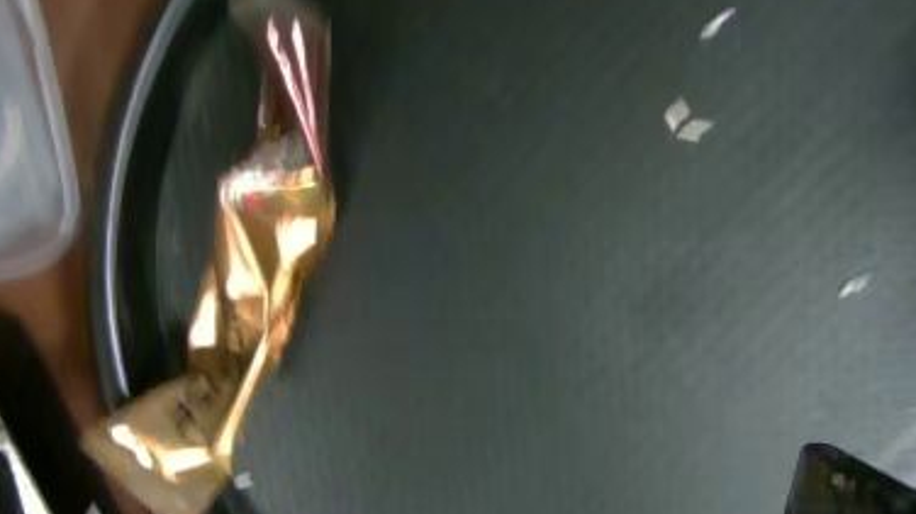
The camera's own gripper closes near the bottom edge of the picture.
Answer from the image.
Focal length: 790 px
(1) From the jaws, how far left or right is the gold-brown foil wrapper seen at [162, 444]? Give it in mm.
Solution: 79 mm to the left to line up with the gold-brown foil wrapper seen at [162, 444].
(2) How far should I advance the hand so its fingertips are level with the gold-brown foil wrapper seen at [162, 444]? Give it in mm.
Solution: Around 122 mm forward.
